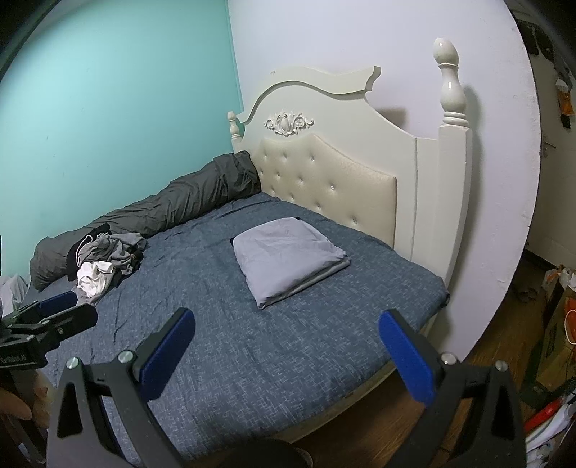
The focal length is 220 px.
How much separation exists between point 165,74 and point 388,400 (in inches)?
87.38

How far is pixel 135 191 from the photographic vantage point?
4.085 ft

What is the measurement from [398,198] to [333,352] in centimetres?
44.0

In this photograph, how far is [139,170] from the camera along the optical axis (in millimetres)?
1211

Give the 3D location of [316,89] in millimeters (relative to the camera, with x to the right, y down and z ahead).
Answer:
(107, -539, 616)

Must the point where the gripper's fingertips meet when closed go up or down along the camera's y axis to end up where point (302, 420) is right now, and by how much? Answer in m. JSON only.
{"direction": "down", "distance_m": 0.284}

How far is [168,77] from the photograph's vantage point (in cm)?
103.1

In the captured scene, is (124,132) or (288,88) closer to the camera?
(288,88)

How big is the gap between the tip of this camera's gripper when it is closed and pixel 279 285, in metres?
0.44

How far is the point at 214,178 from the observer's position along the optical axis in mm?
1214

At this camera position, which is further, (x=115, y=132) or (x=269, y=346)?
(x=115, y=132)

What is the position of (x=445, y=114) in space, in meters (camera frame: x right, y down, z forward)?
(0.348, -0.287, 0.322)

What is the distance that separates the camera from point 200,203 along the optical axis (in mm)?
1206

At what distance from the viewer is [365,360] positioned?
0.37m

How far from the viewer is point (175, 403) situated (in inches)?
12.97

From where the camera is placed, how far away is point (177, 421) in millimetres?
295

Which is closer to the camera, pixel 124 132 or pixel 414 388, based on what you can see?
pixel 414 388

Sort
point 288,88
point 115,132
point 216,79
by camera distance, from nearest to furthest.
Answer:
point 288,88 < point 115,132 < point 216,79

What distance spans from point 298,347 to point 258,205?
0.86 meters

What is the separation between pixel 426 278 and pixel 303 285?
0.33 meters

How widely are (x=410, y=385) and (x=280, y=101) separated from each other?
1.01m

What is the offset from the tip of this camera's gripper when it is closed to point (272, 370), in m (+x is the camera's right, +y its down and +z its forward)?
(-0.026, 0.211, 0.264)

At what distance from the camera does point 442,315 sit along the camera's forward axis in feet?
2.00

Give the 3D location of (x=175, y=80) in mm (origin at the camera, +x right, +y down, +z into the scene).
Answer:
(-761, -1152, 1066)

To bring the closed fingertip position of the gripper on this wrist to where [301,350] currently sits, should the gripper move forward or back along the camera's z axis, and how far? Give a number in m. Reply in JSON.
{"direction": "forward", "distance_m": 0.293}

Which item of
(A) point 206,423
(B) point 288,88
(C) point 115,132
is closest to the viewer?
(A) point 206,423

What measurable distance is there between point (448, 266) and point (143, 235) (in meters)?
1.39
